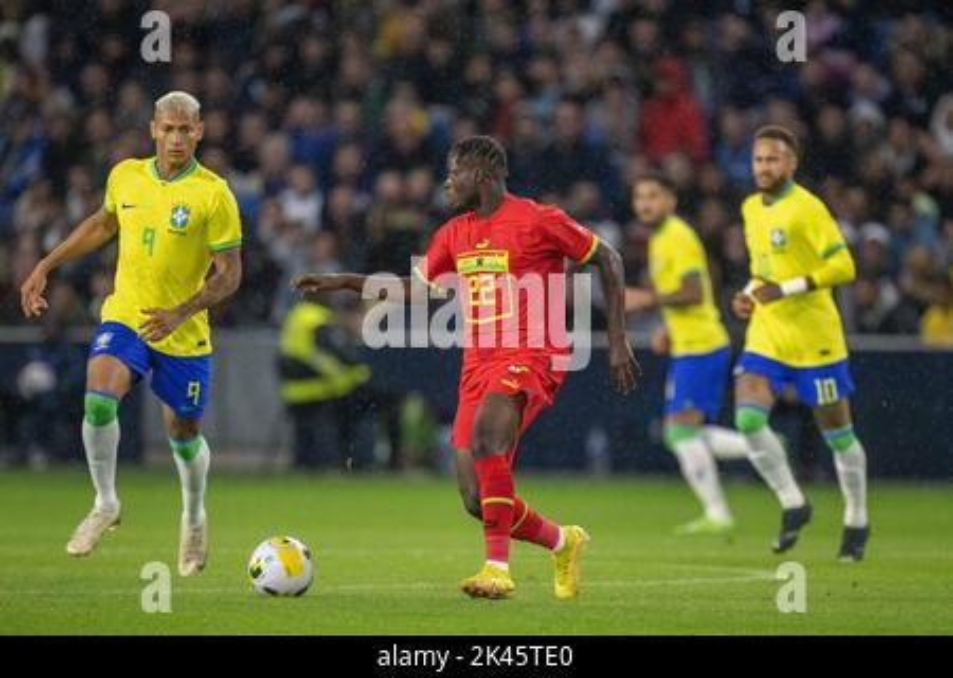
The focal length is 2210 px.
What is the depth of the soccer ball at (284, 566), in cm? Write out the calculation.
Endpoints: (247, 565), (313, 565)
Actual size ≈ 31.7 cm
Size in the image = 313 - 247 = 66 px
Depth = focal length × actual size / size in the image = 2210 × 31.7 / 66 = 1061.5 cm
